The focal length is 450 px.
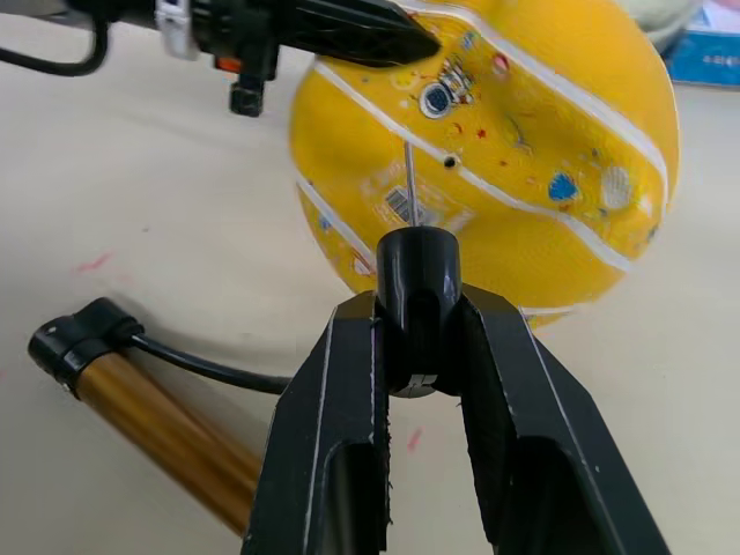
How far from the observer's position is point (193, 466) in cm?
19.8

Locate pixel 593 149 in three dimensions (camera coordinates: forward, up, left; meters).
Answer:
(0.170, 0.047, -0.084)

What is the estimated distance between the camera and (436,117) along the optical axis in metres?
0.217

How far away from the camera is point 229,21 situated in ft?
0.618

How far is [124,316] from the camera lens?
247 millimetres

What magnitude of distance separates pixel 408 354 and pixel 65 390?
0.237m

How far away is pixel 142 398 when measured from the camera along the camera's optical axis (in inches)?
8.49

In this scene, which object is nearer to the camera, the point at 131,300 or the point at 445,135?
the point at 445,135

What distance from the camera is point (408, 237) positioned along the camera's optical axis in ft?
0.296

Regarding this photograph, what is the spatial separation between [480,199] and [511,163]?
2.1cm

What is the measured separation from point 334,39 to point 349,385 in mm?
182

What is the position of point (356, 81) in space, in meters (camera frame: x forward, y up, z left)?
(0.219, 0.093, 0.006)

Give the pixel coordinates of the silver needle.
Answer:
[409, 185]

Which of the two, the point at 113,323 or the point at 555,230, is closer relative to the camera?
the point at 555,230

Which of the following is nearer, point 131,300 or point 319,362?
point 319,362

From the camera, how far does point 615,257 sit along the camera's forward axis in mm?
176

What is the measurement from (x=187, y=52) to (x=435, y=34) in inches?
4.36

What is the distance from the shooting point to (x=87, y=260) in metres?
0.284
